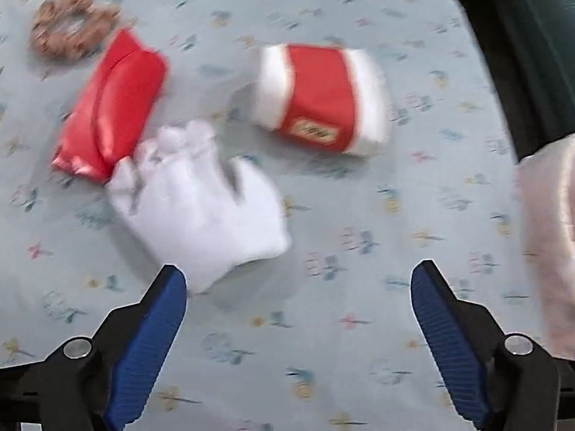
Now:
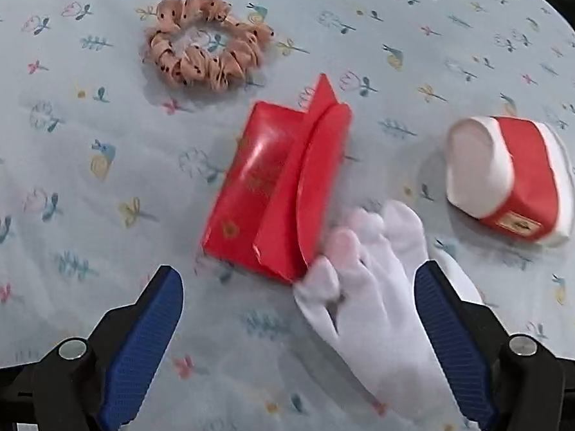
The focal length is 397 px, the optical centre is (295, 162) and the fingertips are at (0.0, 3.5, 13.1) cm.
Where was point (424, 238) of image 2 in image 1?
[215, 146]
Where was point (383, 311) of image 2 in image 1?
[162, 195]
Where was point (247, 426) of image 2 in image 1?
[74, 297]
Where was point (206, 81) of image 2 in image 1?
[64, 53]
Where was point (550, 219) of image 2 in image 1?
[347, 125]
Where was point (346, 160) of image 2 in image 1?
[162, 97]
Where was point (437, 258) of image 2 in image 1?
[230, 162]
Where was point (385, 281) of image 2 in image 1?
[168, 173]
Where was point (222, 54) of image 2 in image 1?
[76, 33]
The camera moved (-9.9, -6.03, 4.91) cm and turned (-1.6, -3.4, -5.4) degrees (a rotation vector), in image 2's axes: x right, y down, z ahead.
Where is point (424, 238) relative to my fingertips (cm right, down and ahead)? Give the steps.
In image 1: (215, 146)
Lens distortion: small
Without the rotation = (215, 146) rotated by (1.6, 3.4, 5.4) degrees = (241, 129)
Parallax in x = 241 − 424 = -183 px
Pixels from centre = 241 − 295 = -54 px
Depth = (focal length × move right − pixels from centre × move ahead) / parallax = (397 × (-9.9) − (-54) × 4.91) / (-183) = (-3930.3 − (-265.14)) / (-183) = -3665.16 / (-183) = 20.0 cm
Right of the camera ≈ 6.8 cm
Down from the camera ≈ 4.0 cm
From the fingertips = (right, down, depth) − fingertips = (6.8, 4.0, 20.0) − (0.0, 3.5, 13.1) = (6.8, 0.5, 6.9) cm
Would closing now pinch that exact spot? no
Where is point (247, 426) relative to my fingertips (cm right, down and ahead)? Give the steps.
In image 1: (74, 297)
Lens distortion: too large to triangulate
Estimated depth ≈ 15.2 cm
Right of the camera ≈ -2.2 cm
Down from the camera ≈ 12.1 cm
From the fingertips = (right, down, depth) − fingertips = (-2.2, 12.1, 15.2) − (0.0, 3.5, 13.1) = (-2.2, 8.6, 2.1) cm
Would closing now pinch that exact spot? no
